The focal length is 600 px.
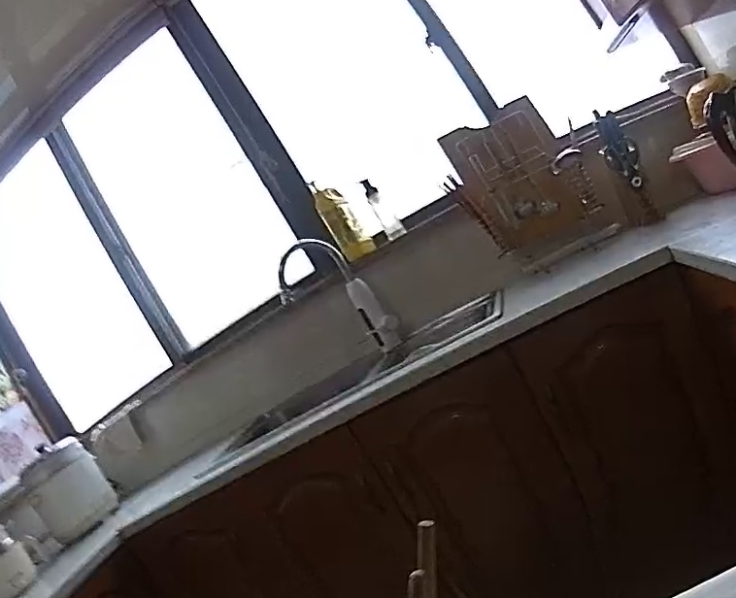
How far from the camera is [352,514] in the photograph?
1208 mm

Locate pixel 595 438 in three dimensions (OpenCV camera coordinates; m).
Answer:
(0.443, 0.254, 1.079)

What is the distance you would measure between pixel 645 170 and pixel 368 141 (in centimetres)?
83.3

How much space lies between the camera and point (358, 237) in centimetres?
170.3

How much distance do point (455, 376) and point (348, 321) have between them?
0.667 meters

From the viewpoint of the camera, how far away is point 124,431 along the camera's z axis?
1921mm

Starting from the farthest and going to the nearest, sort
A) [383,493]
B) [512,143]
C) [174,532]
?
[512,143] > [174,532] > [383,493]

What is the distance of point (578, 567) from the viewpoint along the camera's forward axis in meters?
1.127

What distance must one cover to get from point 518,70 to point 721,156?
29.05 inches

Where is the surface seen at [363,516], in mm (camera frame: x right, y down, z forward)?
(-10, 458, 1204)

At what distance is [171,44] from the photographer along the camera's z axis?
192.3cm

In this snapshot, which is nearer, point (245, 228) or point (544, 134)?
point (544, 134)

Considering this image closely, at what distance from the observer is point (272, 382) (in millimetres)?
1828

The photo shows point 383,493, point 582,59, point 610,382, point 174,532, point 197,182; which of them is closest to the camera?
point 610,382

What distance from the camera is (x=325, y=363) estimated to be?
5.820 feet

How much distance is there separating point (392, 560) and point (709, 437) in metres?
0.728

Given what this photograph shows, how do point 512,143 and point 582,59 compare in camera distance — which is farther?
point 582,59

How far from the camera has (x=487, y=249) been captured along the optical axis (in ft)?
5.308

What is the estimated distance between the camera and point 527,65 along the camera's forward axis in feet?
5.562

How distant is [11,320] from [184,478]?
130.0cm

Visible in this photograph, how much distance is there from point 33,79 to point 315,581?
1981mm

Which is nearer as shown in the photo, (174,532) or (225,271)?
(174,532)

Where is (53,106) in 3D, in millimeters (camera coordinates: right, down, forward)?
(-1177, -818, 2009)
